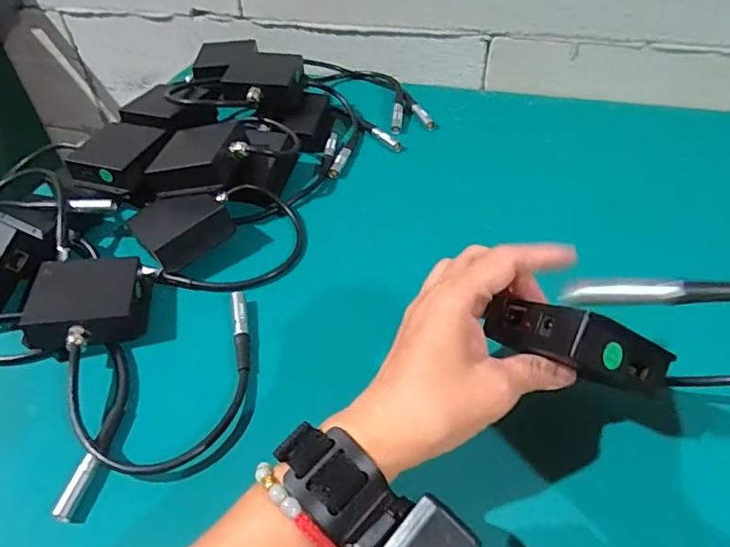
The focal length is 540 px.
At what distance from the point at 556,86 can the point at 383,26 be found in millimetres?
210

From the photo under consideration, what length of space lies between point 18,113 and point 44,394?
737 mm

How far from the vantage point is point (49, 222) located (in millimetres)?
445

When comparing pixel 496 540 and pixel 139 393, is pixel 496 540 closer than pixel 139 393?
Yes

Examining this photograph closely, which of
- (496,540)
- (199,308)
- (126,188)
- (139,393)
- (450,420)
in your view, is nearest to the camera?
(450,420)

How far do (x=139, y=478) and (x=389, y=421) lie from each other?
166 millimetres

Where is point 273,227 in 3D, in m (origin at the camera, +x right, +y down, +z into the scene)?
(-0.081, -0.040, 0.478)

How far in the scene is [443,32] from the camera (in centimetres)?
61.6

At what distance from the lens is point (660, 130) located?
0.587 meters

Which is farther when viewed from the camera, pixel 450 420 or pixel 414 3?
pixel 414 3

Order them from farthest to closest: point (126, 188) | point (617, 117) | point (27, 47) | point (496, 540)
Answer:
point (27, 47) > point (617, 117) > point (126, 188) > point (496, 540)

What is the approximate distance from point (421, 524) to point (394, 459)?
0.098ft

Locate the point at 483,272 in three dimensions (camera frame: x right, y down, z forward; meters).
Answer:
(0.060, 0.000, 0.275)

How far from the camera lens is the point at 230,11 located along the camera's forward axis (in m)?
0.675

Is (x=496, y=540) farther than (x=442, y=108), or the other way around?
(x=442, y=108)

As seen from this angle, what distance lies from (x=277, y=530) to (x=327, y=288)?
0.738ft

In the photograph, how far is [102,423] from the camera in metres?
0.339

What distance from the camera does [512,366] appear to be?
0.278 m

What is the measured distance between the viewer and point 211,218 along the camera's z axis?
43.3cm

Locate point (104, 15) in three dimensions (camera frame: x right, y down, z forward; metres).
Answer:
(-0.354, -0.352, 0.735)

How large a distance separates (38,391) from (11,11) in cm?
67.1

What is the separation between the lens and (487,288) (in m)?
0.273

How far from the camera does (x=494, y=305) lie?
32.0cm
